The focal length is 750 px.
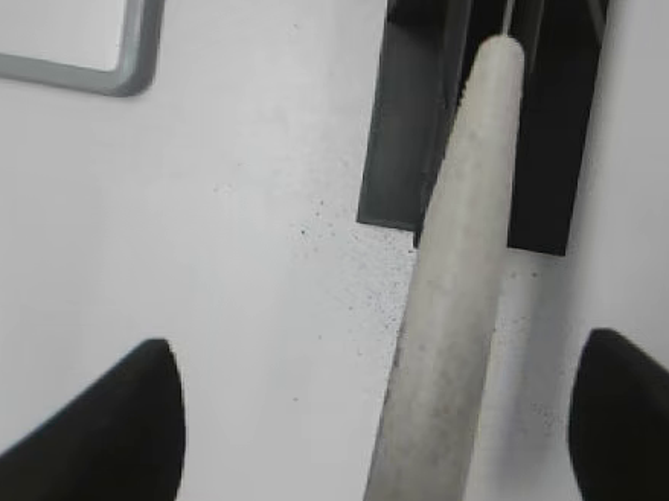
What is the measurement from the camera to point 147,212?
29.6cm

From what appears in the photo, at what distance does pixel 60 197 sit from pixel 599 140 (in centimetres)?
20.6

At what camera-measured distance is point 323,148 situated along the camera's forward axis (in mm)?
282

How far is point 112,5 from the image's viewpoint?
0.29 m

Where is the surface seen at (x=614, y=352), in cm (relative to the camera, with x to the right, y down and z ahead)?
(4.1, 1.5, 10.6)

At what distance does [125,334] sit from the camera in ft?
0.99

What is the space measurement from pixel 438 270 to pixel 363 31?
16.4 cm

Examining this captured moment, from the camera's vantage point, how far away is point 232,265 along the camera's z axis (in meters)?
0.29

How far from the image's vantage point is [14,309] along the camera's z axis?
12.14 inches

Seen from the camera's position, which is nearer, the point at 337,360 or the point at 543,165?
the point at 543,165

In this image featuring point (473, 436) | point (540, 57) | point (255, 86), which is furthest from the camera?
point (255, 86)

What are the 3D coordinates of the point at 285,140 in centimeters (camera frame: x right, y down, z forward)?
(-1.8, -4.2, 28.4)

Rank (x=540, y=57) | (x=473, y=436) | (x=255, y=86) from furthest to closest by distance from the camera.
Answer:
(x=255, y=86) > (x=540, y=57) > (x=473, y=436)

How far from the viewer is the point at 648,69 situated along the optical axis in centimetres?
25.8

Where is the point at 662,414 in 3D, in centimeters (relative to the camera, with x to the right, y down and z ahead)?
(4.0, 2.0, 8.9)

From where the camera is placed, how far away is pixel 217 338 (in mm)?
295

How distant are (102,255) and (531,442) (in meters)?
0.18

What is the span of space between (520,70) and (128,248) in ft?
0.66

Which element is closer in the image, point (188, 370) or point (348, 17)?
point (348, 17)

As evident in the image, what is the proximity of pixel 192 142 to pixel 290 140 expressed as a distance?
38 mm

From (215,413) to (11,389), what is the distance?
8.4cm

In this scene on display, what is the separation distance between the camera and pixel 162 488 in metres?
0.11

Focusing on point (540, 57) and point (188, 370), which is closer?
point (540, 57)
